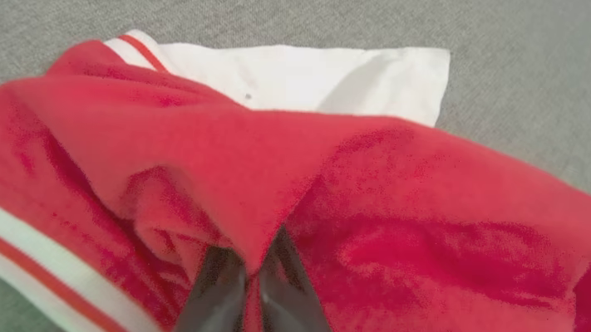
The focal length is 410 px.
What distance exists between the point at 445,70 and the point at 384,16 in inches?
1.67

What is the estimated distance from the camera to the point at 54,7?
5.69 inches

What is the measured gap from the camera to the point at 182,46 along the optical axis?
0.160m

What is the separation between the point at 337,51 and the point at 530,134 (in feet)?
0.416

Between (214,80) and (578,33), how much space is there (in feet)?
0.976

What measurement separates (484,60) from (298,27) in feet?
0.394

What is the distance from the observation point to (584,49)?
0.313 metres

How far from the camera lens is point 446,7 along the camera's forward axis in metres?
0.245

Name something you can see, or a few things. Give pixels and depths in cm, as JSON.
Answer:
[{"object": "white panel", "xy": [310, 75], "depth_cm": 18.2}]

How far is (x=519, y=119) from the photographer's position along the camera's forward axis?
0.790 ft

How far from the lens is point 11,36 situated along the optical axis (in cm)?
13.5

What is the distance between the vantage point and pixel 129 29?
0.154 meters

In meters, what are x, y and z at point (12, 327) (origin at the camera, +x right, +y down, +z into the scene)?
(-0.081, 0.046, 0.108)

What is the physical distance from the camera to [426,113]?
7.85 inches

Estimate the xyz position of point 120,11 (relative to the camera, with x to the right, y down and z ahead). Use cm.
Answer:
(-6.9, -6.1, 15.5)
